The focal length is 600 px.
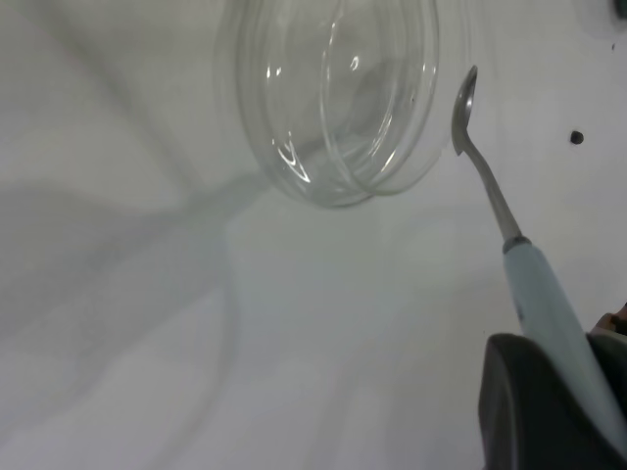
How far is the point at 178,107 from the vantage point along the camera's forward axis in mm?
160

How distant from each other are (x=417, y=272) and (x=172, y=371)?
13.2cm

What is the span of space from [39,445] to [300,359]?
0.319ft

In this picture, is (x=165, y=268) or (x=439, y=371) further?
(x=439, y=371)

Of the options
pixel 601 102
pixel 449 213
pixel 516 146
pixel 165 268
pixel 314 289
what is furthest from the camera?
pixel 601 102

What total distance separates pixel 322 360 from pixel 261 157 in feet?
0.305

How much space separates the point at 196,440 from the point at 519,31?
23.1 centimetres

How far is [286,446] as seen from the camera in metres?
0.236

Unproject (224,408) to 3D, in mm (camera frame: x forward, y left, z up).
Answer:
(204, 32, -57)

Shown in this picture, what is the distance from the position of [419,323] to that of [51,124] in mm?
200

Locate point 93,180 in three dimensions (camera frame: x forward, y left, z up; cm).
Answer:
(14.8, 5.5, 1.5)

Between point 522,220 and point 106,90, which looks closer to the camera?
point 106,90

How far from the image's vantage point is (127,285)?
0.163 m

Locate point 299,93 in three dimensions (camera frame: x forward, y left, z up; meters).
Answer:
(0.191, 0.007, 0.047)

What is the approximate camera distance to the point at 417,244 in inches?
10.64

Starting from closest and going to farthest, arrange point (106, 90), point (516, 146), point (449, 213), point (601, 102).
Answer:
1. point (106, 90)
2. point (449, 213)
3. point (516, 146)
4. point (601, 102)

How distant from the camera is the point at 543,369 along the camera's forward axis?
0.094m

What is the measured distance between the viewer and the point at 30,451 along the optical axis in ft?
0.506

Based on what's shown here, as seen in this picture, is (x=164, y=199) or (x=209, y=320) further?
(x=209, y=320)

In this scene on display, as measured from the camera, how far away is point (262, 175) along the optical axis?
0.189 m

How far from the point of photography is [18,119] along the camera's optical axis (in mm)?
131

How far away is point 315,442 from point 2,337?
0.145 metres

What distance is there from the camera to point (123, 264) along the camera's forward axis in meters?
0.160
